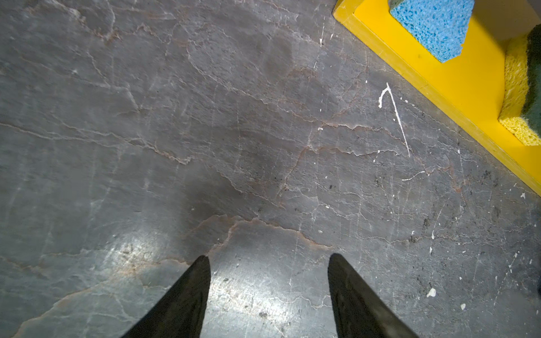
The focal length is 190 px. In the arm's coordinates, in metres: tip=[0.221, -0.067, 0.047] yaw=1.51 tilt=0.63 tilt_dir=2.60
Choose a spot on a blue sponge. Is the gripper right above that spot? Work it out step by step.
Blue sponge: pixel (436, 20)
Spot straight below the gripper: (249, 244)
Offset right in the picture ≈ 0.160 m
Offset up in the picture ≈ 0.171 m
Picture right, in the arm's axes = (cos(yaw), sin(yaw)) = (cos(1.51), sin(1.51)) = (0.061, 0.998)
Picture up, in the arm's axes = (-sin(yaw), cos(yaw)) = (-0.998, 0.061)
Move = offset right × picture right + offset up × picture up = 0.160 × (0.061, 0.998) + 0.171 × (-0.998, 0.061) = (-0.161, 0.170) m
New position = tip + move = (0.221, -0.067) + (-0.161, 0.170) = (0.060, 0.103) m
Distance to move = √((-0.161)² + 0.170²) = 0.234 m
Lined up (within 0.02 m)? 0.234 ≥ 0.02, so no
